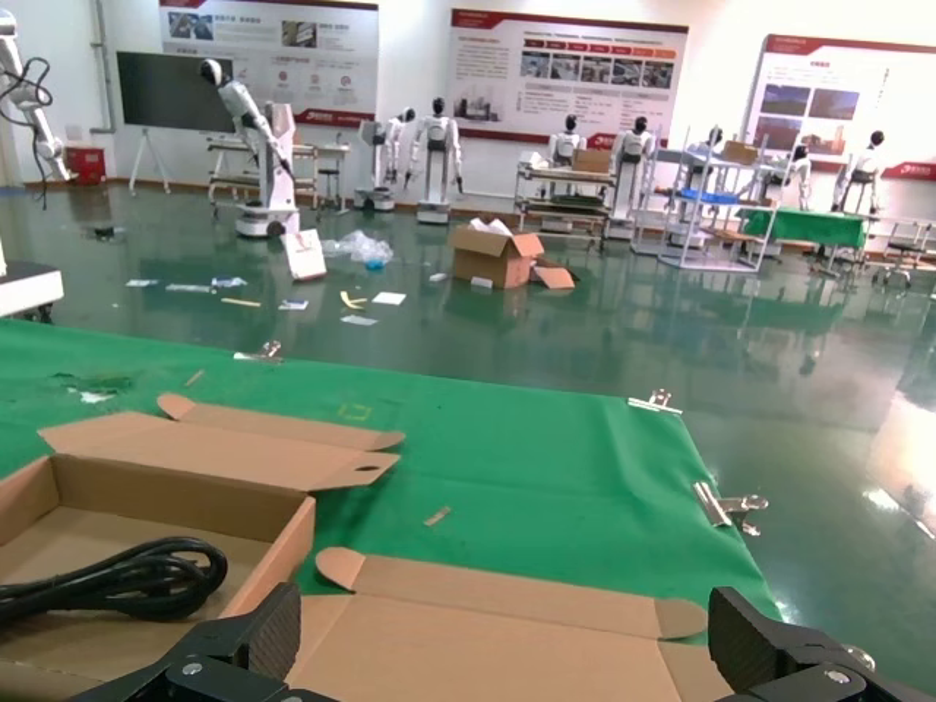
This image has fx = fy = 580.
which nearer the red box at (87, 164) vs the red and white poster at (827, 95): the red and white poster
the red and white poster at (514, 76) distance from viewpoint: 670 centimeters
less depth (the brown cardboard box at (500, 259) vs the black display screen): the brown cardboard box
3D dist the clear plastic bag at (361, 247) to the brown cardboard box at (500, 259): 144 centimeters
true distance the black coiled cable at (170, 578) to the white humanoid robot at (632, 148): 704 centimeters
